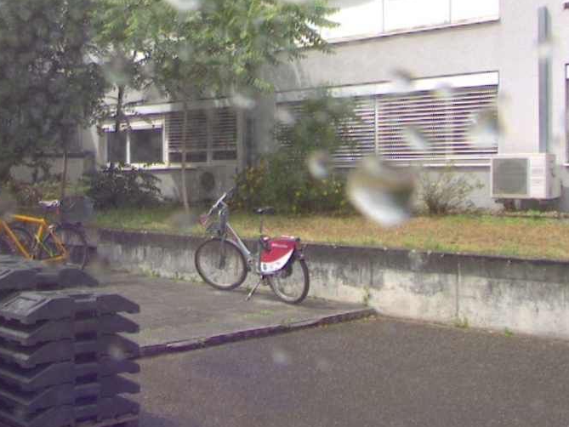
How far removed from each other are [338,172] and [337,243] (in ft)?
20.5

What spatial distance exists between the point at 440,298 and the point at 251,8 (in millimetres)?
5721

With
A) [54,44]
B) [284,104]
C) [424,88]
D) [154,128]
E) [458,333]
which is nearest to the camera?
[458,333]

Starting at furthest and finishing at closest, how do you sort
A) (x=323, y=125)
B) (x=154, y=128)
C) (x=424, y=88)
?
(x=154, y=128) → (x=424, y=88) → (x=323, y=125)

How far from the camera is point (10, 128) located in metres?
14.1

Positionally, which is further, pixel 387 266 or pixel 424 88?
pixel 424 88

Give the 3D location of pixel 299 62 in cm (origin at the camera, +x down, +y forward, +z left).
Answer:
(-276, 1625, -27)

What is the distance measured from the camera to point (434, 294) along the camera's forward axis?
875 cm

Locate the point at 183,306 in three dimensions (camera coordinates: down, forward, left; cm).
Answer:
(95, 895, 107)

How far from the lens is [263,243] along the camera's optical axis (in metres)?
9.09

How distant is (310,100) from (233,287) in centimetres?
704

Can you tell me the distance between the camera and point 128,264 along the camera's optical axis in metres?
11.3

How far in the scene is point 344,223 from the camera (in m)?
12.1

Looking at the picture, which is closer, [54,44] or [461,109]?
[54,44]

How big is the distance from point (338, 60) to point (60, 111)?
5.39 metres

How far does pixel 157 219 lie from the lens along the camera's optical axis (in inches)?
504

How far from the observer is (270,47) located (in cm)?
1358

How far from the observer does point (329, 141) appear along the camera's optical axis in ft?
43.8

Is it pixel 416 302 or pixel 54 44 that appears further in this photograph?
pixel 54 44

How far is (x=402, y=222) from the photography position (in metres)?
12.3

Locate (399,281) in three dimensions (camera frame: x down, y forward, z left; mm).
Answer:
(653, 8974, -1103)

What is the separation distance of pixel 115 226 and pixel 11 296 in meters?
7.36

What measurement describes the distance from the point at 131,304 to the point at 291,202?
17.7 feet
